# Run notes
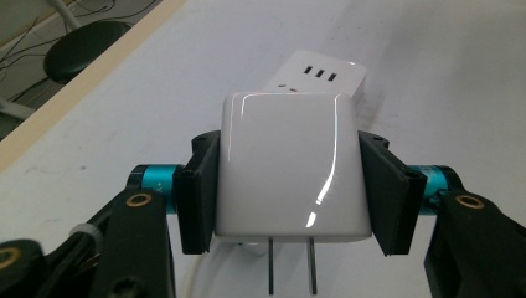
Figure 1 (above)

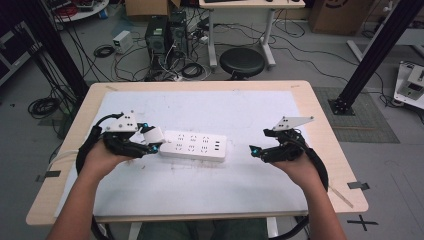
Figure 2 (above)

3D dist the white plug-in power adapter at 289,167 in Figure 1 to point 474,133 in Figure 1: 251 mm
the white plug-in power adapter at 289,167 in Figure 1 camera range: 90 mm
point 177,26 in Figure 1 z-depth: 447 mm
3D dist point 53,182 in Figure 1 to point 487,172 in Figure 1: 422 mm
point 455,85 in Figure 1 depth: 290 mm
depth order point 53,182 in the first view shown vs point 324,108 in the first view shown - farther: point 53,182 in the first view shown
